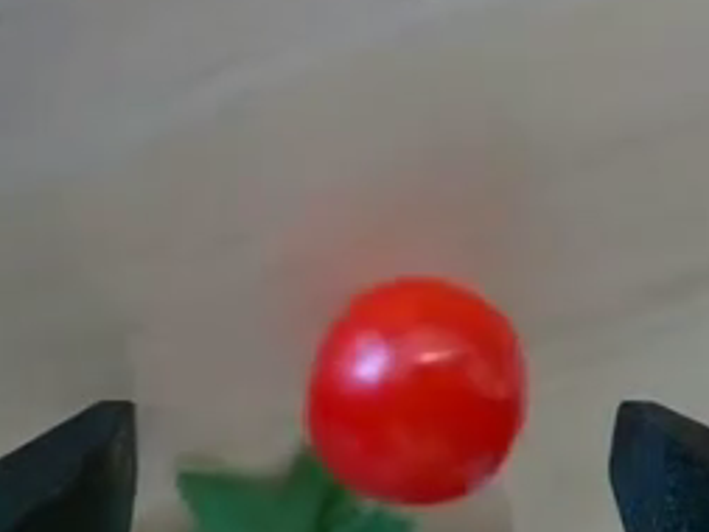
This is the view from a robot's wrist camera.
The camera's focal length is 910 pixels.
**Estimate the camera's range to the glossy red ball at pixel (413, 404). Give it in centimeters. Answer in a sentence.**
The estimated depth of the glossy red ball at pixel (413, 404) from the camera is 9.5 centimeters.

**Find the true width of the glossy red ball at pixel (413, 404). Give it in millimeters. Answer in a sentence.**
In reality, the glossy red ball at pixel (413, 404) is 23 millimeters wide.

